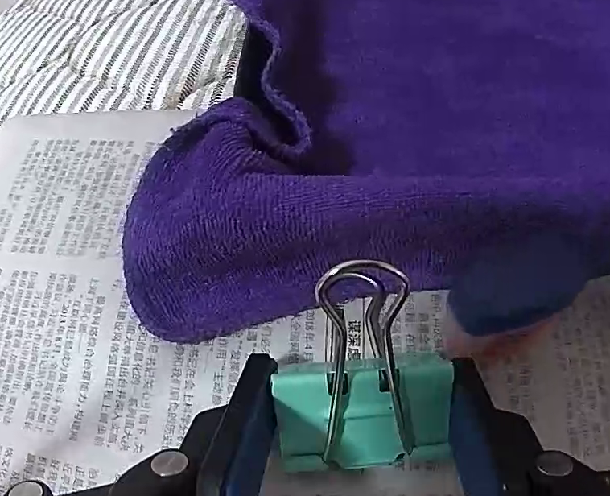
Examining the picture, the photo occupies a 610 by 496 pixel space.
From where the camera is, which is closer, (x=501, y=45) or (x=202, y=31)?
(x=501, y=45)

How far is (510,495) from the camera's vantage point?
6.5cm

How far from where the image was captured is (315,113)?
175mm

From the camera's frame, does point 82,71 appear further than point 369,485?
Yes

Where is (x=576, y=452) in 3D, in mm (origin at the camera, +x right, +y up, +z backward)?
(71, -55, -109)

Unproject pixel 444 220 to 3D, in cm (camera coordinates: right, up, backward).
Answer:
(3.4, 0.7, -11.7)

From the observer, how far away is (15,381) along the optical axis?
0.13 m

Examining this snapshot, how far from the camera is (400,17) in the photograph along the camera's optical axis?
0.22m

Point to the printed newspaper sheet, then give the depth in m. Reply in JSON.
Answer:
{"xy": [63, 250], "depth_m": 0.152}

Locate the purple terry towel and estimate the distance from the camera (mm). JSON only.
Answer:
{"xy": [497, 105], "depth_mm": 180}

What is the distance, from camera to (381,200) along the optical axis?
11.4cm

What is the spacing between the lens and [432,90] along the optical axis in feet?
0.61

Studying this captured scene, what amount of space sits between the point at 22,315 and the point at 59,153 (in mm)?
69

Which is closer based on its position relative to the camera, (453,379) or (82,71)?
(453,379)

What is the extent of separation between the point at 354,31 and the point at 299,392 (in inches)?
6.67

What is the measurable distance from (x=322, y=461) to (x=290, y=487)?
1.1 cm

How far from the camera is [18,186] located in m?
0.17

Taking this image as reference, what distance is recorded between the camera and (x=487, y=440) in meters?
0.08

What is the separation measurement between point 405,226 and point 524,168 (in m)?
0.07
